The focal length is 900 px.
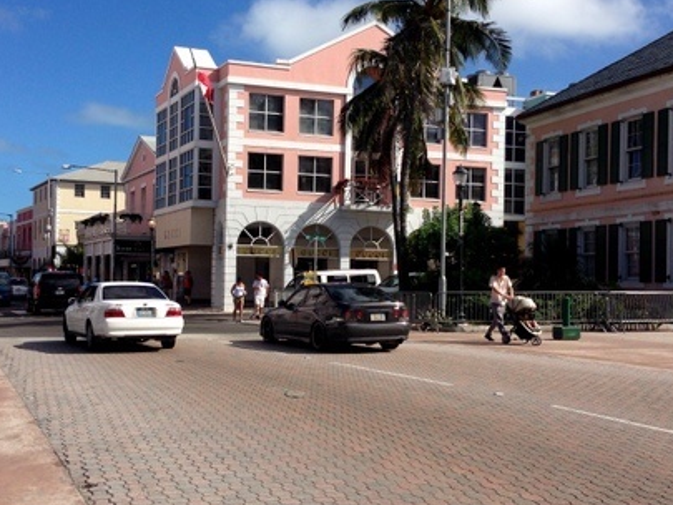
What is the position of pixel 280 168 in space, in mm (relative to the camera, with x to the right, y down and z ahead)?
(-2699, -3999, 42961)

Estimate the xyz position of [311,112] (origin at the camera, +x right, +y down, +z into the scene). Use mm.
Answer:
(-1217, -6807, 43809)

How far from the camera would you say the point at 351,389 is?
40.9ft

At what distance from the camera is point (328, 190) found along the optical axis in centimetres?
4388

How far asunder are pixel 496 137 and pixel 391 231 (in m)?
7.89

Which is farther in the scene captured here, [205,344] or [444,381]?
[205,344]

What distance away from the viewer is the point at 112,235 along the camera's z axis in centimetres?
5665

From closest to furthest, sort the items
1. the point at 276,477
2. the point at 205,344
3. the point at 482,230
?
the point at 276,477 < the point at 205,344 < the point at 482,230

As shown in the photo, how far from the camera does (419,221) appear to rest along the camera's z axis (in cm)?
4531

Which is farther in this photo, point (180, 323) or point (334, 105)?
point (334, 105)

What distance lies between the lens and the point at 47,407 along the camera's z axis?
1060cm

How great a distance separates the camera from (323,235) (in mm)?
44055

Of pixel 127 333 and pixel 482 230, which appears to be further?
pixel 482 230

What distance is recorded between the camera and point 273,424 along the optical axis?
949 centimetres

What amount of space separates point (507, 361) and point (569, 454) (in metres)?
8.93

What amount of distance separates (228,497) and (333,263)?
38043 millimetres

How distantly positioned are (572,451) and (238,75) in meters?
35.7

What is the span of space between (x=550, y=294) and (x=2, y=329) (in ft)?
53.5

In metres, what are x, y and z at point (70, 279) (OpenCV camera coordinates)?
(-11.33, 1.17, 38.02)

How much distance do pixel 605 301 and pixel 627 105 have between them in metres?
8.24

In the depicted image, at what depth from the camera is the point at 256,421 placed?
9683mm

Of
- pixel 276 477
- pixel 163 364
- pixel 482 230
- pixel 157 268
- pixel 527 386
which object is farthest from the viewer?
pixel 157 268

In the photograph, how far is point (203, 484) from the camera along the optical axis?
269 inches
